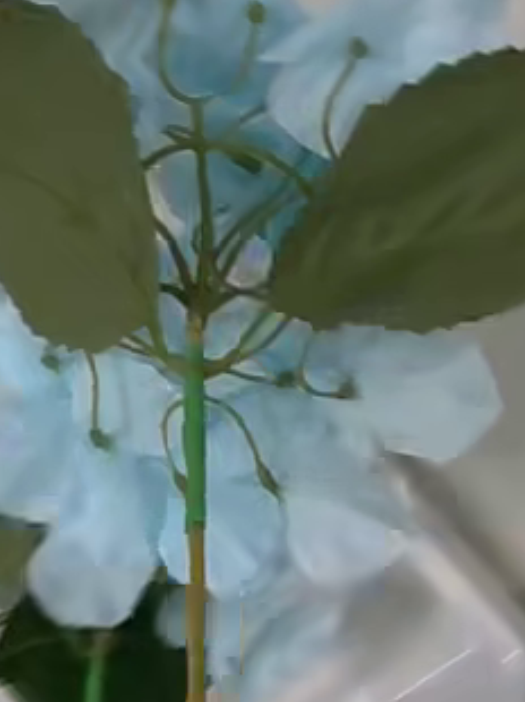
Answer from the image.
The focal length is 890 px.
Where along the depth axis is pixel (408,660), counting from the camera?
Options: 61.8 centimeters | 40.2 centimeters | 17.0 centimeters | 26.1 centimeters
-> 40.2 centimeters
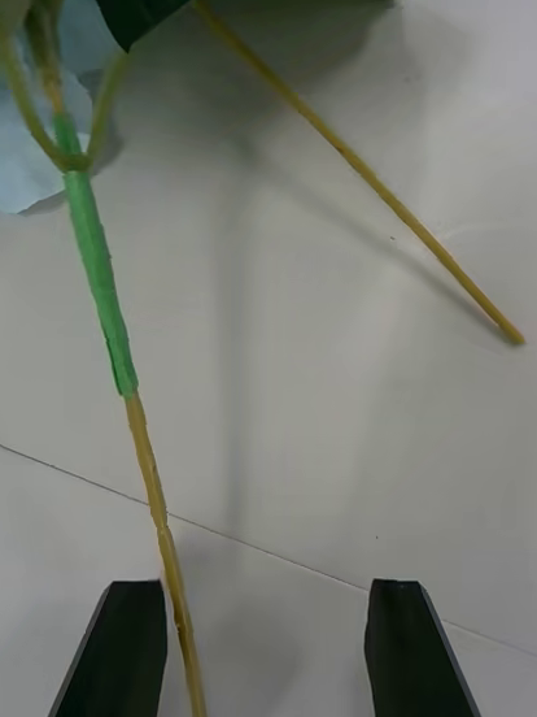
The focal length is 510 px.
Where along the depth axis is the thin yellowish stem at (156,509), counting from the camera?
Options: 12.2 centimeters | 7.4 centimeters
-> 12.2 centimeters
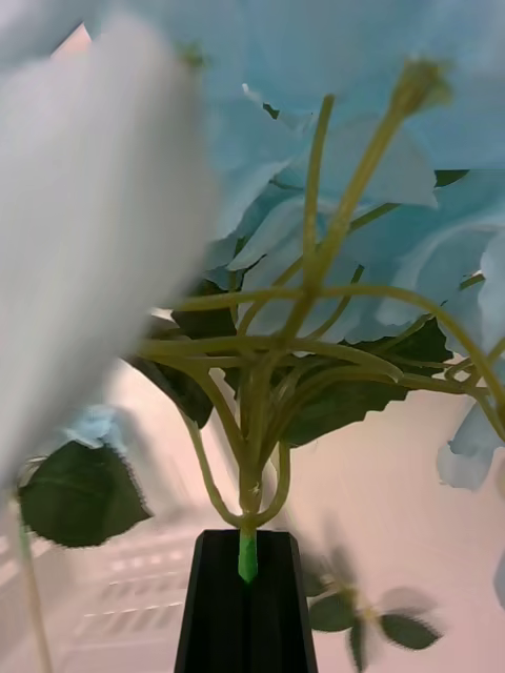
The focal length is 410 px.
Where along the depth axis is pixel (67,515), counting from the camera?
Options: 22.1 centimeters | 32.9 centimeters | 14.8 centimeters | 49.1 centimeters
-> 32.9 centimeters
